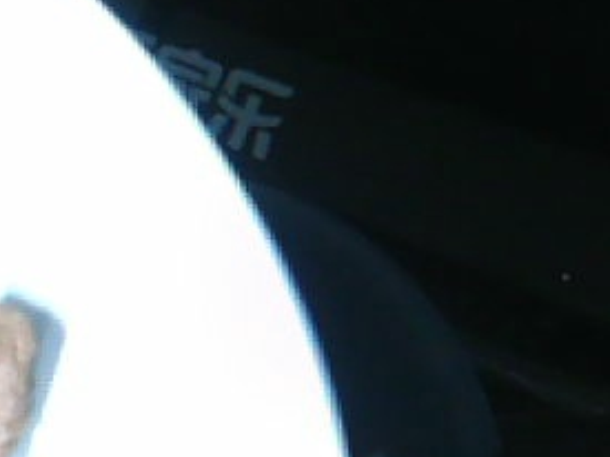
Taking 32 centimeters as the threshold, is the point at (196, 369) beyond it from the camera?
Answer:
nope
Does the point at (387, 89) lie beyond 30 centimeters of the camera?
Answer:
nope
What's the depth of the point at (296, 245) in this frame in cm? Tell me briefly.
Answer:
19.2 centimeters.
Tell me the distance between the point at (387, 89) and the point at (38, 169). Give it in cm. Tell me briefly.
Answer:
7.9 centimeters or so.
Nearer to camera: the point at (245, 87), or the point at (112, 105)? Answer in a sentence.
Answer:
The point at (112, 105) is closer to the camera.
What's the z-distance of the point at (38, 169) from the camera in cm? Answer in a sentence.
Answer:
It's roughly 14.1 centimeters from the lens.
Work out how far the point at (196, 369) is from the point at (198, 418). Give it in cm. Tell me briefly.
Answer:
Roughly 0.6 centimeters.
